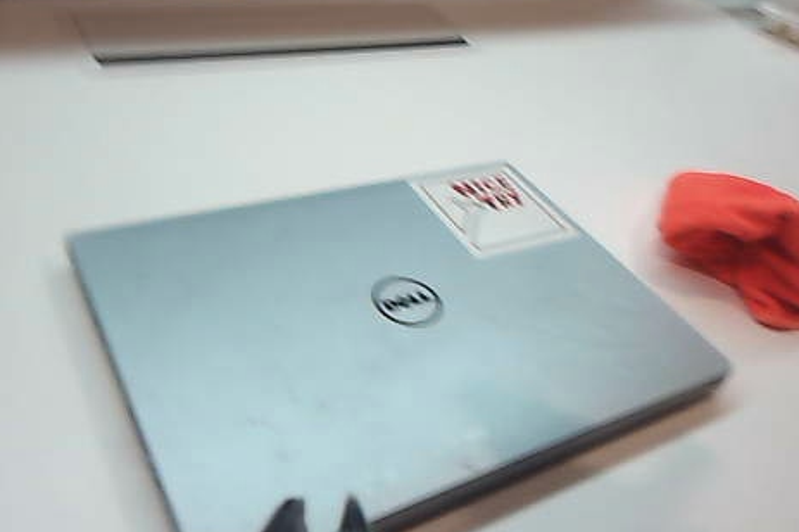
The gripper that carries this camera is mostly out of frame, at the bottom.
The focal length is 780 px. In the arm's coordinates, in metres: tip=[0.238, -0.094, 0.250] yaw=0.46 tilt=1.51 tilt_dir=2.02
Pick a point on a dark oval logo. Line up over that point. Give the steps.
Dark oval logo: pixel (406, 301)
Where the gripper would land: below the picture
Error right in the picture ≈ 0.042 m
Error up in the picture ≈ 0.301 m
Picture right, in the arm's axes = (cos(yaw), sin(yaw)) = (cos(0.46), sin(0.46)) = (0.896, 0.444)
Picture up, in the arm's axes = (-sin(yaw), cos(yaw)) = (-0.444, 0.896)
Move = error right · picture right + error up · picture up = 0.042 · (0.896, 0.444) + 0.301 · (-0.444, 0.896) = (-0.096, 0.288) m
New position = tip + move = (0.238, -0.094) + (-0.096, 0.288) = (0.142, 0.194) m
Distance to move = √((-0.096)² + 0.288²) = 0.304 m
Lined up to begin with (within 0.02 m)? 0.304 ≥ 0.02, so no
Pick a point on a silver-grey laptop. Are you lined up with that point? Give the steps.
Silver-grey laptop: pixel (402, 344)
Where the gripper would land: below the picture
Error right in the picture ≈ 0.041 m
Error up in the picture ≈ 0.265 m
Picture right, in the arm's axes = (cos(yaw), sin(yaw)) = (cos(0.46), sin(0.46)) = (0.896, 0.444)
Picture up, in the arm's axes = (-sin(yaw), cos(yaw)) = (-0.444, 0.896)
Move = error right · picture right + error up · picture up = 0.041 · (0.896, 0.444) + 0.265 · (-0.444, 0.896) = (-0.081, 0.256) m
New position = tip + move = (0.238, -0.094) + (-0.081, 0.256) = (0.157, 0.162) m
Distance to move = √((-0.081)² + 0.256²) = 0.269 m
Lined up (within 0.02 m)? 0.269 ≥ 0.02, so no
